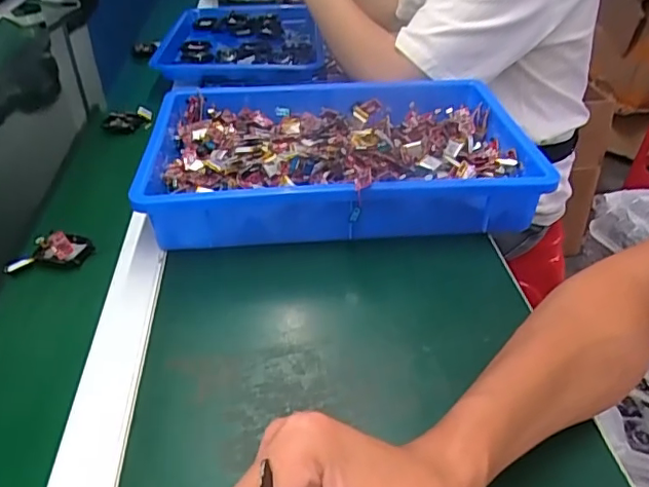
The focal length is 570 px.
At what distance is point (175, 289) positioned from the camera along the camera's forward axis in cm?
48.5

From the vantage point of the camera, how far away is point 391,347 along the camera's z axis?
0.423 metres

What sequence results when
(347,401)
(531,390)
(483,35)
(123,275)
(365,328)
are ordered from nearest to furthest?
(531,390)
(347,401)
(365,328)
(123,275)
(483,35)

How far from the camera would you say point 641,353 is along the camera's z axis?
37.1cm

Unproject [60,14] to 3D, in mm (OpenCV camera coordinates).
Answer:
(-565, -488, 1226)

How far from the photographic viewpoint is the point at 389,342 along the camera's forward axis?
0.427 metres

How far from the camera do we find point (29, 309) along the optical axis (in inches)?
18.41

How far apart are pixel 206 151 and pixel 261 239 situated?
0.144m

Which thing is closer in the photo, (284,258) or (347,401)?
(347,401)

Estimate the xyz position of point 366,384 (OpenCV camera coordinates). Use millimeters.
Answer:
(29, 98, 396)

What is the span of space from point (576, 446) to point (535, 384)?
0.063 metres

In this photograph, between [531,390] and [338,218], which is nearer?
[531,390]

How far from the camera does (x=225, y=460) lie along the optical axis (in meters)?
0.346

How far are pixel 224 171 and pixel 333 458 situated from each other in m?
0.348

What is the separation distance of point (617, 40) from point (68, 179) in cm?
163.1

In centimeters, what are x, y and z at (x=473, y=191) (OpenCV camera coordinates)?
(12.9, -4.5, 49.5)

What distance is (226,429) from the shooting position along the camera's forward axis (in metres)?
0.365

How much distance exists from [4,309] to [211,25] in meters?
0.695

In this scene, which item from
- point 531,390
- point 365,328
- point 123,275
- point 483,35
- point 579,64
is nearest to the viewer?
point 531,390

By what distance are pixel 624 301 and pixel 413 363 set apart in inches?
5.70

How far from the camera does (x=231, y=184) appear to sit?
0.509 m

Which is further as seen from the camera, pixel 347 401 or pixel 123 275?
pixel 123 275

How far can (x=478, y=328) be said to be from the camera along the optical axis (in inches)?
17.16
